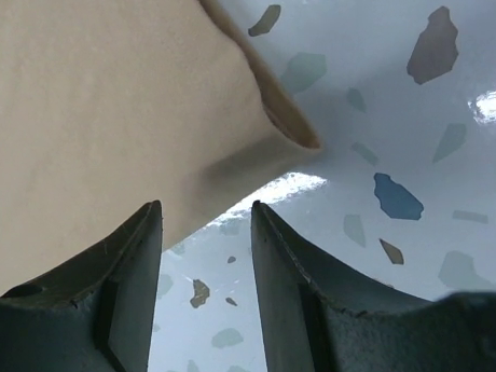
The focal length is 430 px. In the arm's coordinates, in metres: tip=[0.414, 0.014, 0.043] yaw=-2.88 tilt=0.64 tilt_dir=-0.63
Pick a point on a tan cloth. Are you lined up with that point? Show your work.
Tan cloth: at (51, 85)
Where the gripper would land, going straight down: (238, 179)
Gap right in the image: about -0.092 m
Gap up in the image: about 0.031 m
Image right, in the arm's axes = (cos(yaw), sin(yaw)) = (cos(-2.88), sin(-2.88)) = (-0.966, -0.259)
Image up, in the arm's axes = (-sin(yaw), cos(yaw)) = (0.259, -0.966)
Move = gap right * image right + gap up * image up = -0.092 * (-0.966, -0.259) + 0.031 * (0.259, -0.966) = (0.097, -0.006) m
Goal = tip + move = (0.414, 0.014) + (0.097, -0.006) = (0.511, 0.008) m
Length of the move = sqrt(0.097^2 + (-0.006)^2) = 0.097 m
Lined up (within 0.02 m)? 0.097 >= 0.02, so no
